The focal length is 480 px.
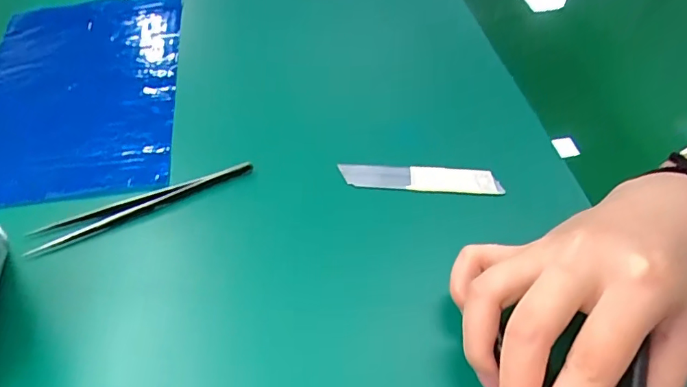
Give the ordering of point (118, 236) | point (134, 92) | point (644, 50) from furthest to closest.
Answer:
point (644, 50)
point (134, 92)
point (118, 236)

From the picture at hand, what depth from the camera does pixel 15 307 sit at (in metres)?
0.263

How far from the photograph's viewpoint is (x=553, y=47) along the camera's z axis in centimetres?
49.4

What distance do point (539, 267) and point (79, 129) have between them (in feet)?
1.019

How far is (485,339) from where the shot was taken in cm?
20.1

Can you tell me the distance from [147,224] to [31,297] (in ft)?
0.235

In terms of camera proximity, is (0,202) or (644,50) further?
(644,50)

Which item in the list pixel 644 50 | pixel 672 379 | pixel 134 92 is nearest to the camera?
pixel 672 379

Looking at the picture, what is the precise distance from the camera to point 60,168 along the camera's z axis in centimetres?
31.2

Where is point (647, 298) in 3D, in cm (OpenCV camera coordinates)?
(11.2, 3.9, 17.7)

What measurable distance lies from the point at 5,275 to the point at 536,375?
272mm

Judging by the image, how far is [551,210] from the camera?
620 mm

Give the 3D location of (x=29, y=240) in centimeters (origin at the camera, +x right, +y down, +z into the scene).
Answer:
(-18.0, 2.7, 27.4)

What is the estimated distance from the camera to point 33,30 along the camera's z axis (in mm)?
396

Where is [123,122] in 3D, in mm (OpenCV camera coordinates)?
(-156, -50, 337)

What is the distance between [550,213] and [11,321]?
0.579m

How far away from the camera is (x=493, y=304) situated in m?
0.201

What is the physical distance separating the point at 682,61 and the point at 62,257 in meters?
0.661

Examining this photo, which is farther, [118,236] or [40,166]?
[40,166]

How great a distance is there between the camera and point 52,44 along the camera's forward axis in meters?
0.381

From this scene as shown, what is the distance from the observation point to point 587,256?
0.190 m

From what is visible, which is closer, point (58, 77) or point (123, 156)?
point (123, 156)

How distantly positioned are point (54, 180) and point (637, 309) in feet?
1.062
